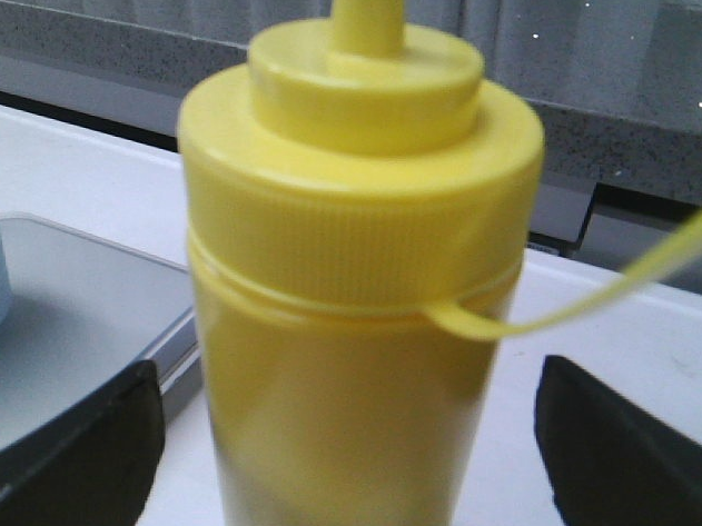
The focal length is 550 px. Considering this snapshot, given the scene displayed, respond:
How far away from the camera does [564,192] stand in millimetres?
342

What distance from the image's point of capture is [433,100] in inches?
2.99

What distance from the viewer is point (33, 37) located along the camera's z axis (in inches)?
18.04

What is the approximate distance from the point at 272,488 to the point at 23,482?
0.050 meters

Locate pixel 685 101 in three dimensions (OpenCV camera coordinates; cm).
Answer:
(19.7, -9.5, 32.4)

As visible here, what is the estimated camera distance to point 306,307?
80 millimetres

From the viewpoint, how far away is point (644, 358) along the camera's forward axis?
28.4 centimetres

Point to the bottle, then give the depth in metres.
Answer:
(354, 275), 0.076 metres

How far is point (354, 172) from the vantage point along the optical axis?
7.3 centimetres

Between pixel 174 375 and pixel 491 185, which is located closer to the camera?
pixel 491 185

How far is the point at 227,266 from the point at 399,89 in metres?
0.036

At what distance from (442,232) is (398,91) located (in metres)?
0.020

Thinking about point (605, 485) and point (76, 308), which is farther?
point (76, 308)

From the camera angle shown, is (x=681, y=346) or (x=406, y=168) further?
(x=681, y=346)

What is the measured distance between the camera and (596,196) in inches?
13.29

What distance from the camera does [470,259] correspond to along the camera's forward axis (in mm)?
84

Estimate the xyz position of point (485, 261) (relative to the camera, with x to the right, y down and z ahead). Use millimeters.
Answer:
(21, 0, 87)
